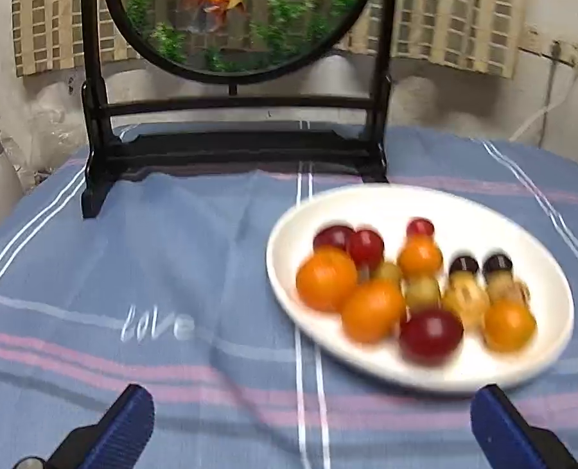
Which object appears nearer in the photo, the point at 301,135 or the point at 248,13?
the point at 248,13

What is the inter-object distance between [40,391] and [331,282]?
8.57 inches

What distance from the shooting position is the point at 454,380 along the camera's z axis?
7.78 inches

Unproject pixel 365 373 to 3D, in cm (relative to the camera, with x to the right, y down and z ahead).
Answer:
(5.0, 9.1, 24.3)

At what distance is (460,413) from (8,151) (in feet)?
5.002

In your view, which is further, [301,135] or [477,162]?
[477,162]

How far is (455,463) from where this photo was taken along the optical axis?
0.184 m

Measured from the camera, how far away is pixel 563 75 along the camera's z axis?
37.50 inches

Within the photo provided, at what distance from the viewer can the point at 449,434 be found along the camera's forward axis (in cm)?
20.1

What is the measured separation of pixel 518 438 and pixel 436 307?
0.535ft

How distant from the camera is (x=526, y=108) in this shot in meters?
1.024

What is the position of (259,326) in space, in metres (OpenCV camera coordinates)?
(-0.022, 0.066, 0.280)

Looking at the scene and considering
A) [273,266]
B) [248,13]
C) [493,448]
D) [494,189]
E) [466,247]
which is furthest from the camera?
[494,189]

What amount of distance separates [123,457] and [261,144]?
0.421 m

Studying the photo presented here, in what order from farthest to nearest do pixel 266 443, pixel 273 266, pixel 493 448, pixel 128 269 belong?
pixel 128 269 > pixel 273 266 > pixel 266 443 > pixel 493 448

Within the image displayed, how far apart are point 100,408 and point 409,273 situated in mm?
248

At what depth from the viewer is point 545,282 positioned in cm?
29.2

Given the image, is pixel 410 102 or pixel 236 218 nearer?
pixel 236 218

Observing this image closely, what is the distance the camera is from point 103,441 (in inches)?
2.98

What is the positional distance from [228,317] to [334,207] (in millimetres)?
157

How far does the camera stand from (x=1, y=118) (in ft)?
3.580

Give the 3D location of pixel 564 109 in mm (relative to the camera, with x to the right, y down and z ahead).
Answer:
(874, -432, 1002)

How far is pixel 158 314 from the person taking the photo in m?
0.277
